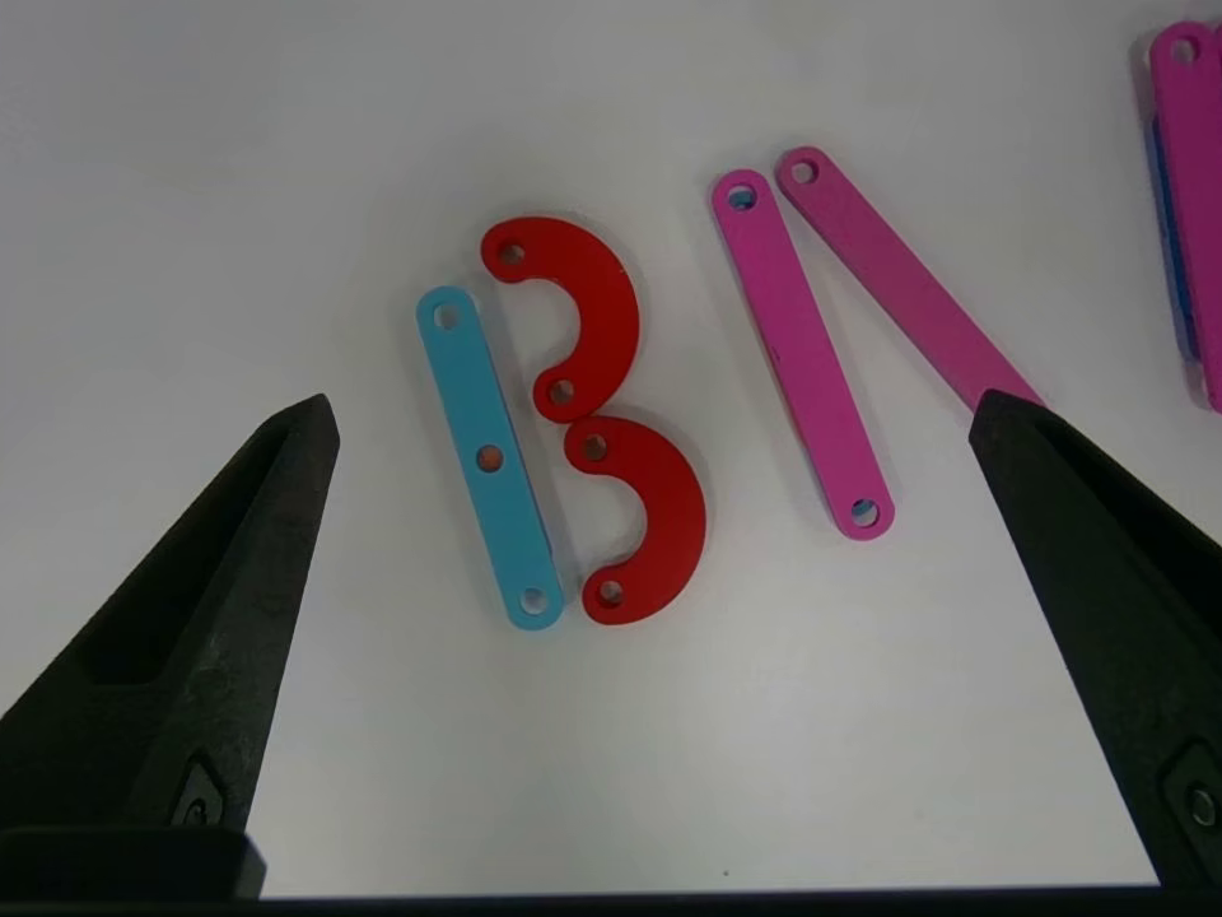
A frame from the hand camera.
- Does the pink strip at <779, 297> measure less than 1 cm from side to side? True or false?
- false
